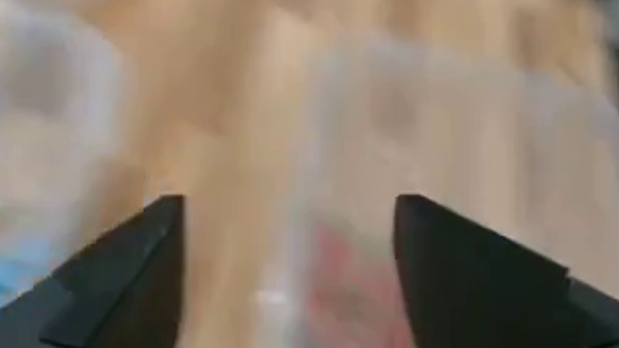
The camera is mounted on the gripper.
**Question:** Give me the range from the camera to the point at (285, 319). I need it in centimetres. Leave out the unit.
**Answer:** 42

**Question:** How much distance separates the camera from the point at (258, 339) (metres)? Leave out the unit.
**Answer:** 0.41

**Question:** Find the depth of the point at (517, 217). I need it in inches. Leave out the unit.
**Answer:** 20

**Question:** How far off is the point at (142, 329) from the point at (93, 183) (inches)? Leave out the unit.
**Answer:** 15

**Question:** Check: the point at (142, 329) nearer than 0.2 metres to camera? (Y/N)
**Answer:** Y.

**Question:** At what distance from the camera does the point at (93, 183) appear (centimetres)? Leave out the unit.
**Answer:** 44

